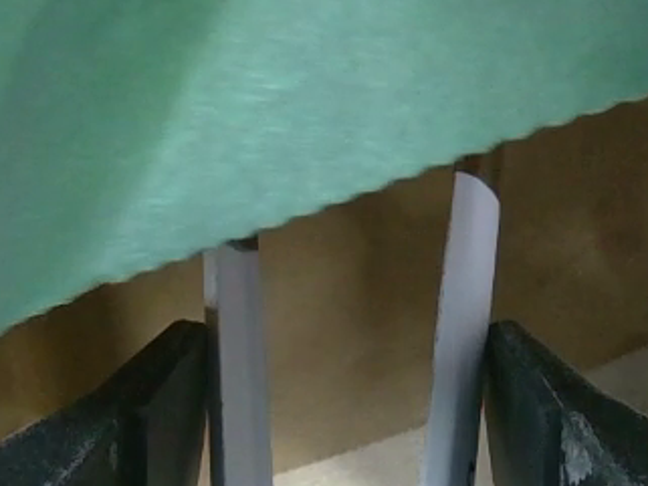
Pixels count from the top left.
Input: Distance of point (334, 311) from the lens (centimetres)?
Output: 20.7 centimetres
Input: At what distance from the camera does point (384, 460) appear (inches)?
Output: 7.8 inches
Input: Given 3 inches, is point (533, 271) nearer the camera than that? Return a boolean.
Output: False
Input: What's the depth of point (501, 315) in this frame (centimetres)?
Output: 19.1 centimetres
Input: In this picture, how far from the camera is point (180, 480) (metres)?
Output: 0.121 metres
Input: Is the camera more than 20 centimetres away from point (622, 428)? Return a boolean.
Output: False
